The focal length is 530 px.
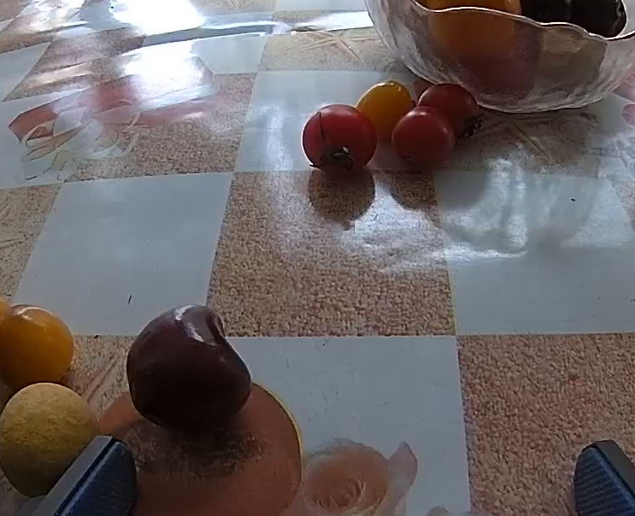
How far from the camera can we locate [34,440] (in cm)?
9.6

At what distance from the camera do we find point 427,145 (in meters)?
0.162

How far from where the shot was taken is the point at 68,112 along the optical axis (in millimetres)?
209

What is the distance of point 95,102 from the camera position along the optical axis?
211mm

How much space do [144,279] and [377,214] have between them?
7.2 centimetres

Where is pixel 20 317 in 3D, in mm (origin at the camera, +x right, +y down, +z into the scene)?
(-75, 14, 118)

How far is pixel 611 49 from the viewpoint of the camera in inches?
5.97

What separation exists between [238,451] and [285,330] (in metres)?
0.034

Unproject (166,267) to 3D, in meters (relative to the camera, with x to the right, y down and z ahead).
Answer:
(-0.044, 0.003, 0.150)

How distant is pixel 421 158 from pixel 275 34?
0.120 metres

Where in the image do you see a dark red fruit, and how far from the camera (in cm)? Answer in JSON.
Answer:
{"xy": [186, 368], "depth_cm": 10.7}

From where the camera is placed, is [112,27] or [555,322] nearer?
[555,322]

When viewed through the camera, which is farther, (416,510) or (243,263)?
(243,263)

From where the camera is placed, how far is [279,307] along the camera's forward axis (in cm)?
14.0

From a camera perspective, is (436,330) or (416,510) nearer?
(416,510)

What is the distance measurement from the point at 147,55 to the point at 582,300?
0.217 metres

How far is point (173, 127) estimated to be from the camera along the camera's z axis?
0.194 m

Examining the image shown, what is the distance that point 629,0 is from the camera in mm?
182
